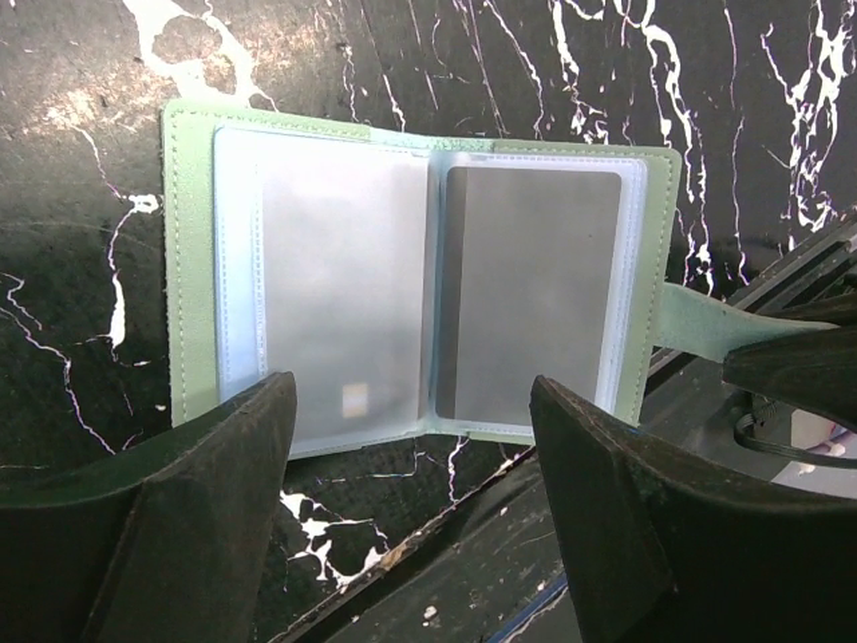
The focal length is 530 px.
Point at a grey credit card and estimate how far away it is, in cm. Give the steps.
Location: (528, 233)
Endpoints: (520, 425), (533, 169)
Span in pixels = sqrt((533 - 520)**2 + (425 - 169)**2) = 256 px
Real span ~ 8.5 cm
Distance from the camera = focal length * real span / span in pixels = 530 * 8.5 / 256 = 17.6 cm
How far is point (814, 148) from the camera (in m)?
0.295
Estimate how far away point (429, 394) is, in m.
0.182
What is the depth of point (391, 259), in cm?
16.4
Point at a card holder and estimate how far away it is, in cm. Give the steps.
Location: (418, 273)
Endpoints: (167, 271), (655, 320)
Span in pixels = sqrt((655 - 167)**2 + (320 - 271)**2) = 490 px
Real span ~ 14.8 cm
Distance from the camera = focal length * real span / span in pixels = 530 * 14.8 / 490 = 16.0 cm
